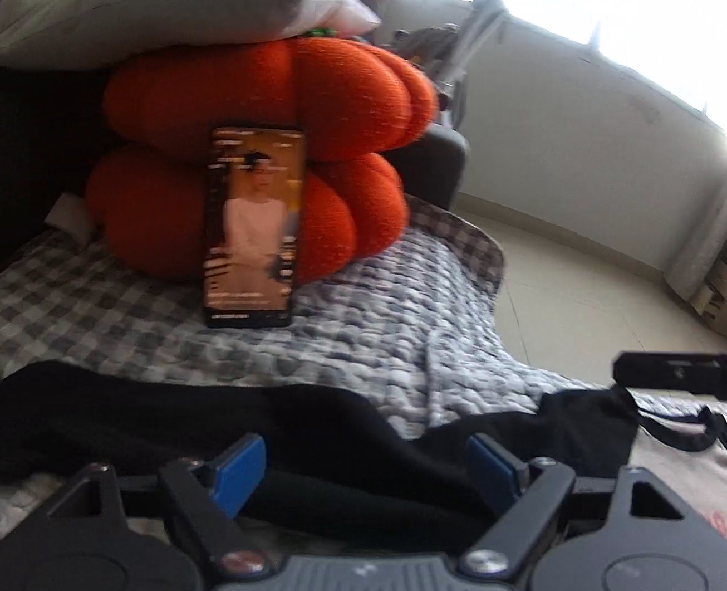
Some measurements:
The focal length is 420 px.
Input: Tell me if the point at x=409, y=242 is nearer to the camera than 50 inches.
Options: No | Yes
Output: Yes
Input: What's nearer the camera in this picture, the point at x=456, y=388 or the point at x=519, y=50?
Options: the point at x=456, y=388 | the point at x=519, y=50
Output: the point at x=456, y=388
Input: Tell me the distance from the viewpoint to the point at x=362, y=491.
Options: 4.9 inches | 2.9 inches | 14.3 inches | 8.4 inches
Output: 8.4 inches
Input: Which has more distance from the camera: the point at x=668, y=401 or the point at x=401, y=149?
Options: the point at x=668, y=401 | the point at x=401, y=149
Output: the point at x=401, y=149
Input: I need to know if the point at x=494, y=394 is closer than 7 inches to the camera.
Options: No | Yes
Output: No
